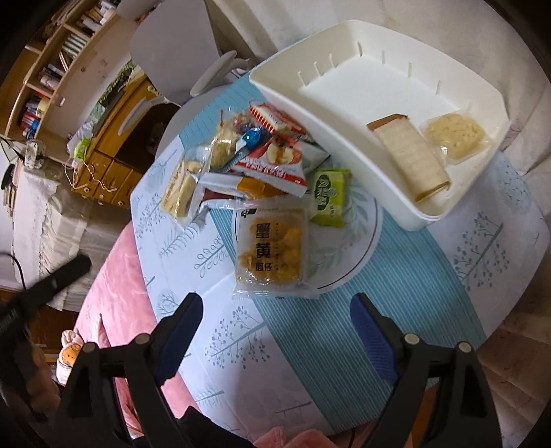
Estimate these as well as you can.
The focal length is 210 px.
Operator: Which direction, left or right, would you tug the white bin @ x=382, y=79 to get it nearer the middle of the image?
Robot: left
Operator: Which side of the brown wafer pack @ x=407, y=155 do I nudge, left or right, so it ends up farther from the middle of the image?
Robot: left
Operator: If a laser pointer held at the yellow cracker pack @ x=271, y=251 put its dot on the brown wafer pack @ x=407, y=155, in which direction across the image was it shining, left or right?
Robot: right
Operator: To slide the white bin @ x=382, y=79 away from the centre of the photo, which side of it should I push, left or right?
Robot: left
